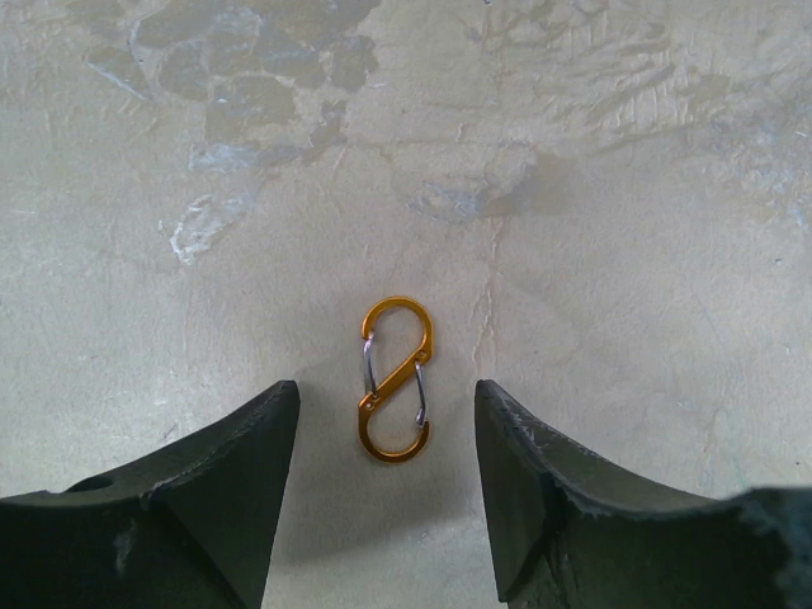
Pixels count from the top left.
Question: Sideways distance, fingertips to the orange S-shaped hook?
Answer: left: 0.1 in

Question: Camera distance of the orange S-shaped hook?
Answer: approx. 6.2 in

